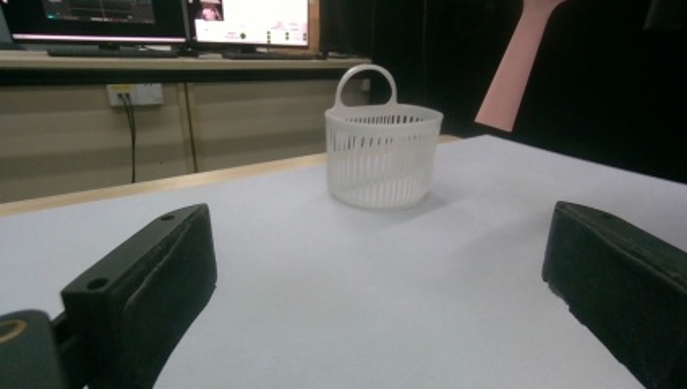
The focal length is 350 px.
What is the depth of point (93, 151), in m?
1.255
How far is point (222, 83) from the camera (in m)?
1.441
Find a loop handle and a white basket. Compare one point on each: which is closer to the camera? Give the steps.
Loop handle: at (362, 68), depth ~ 39.5 cm
White basket: at (383, 136), depth ~ 33.8 cm
Depths: 33.8 < 39.5
Closer: white basket
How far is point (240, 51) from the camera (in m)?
1.740
